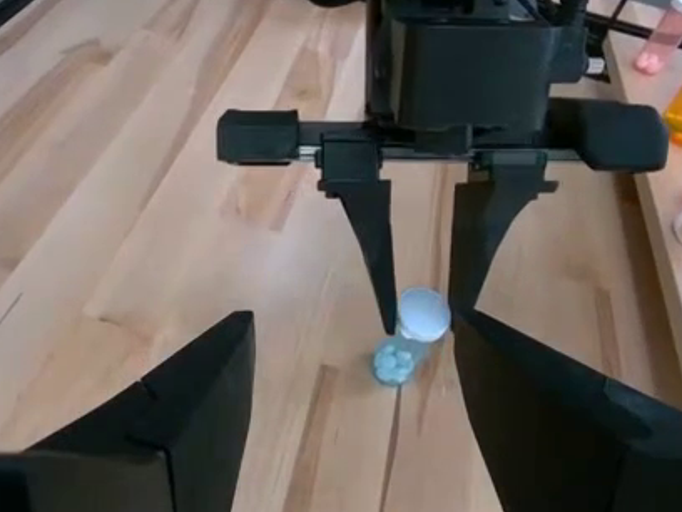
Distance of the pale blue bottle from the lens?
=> 27.6 cm.
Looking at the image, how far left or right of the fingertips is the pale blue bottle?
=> 3.0 cm right.
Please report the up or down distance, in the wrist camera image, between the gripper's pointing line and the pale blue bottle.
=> 9.1 cm down.
